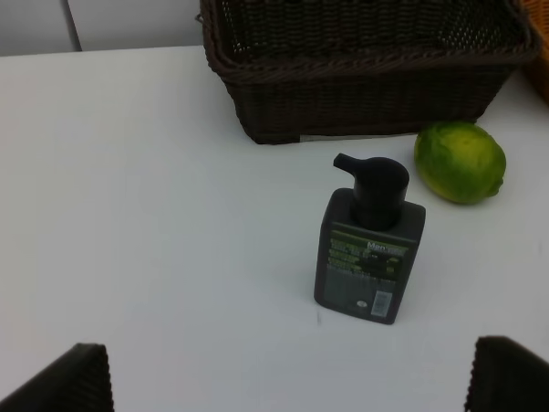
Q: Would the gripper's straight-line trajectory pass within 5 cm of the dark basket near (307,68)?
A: yes
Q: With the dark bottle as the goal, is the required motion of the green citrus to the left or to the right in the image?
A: left
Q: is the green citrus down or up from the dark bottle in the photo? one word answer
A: up
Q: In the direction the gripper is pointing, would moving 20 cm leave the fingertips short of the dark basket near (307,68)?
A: yes
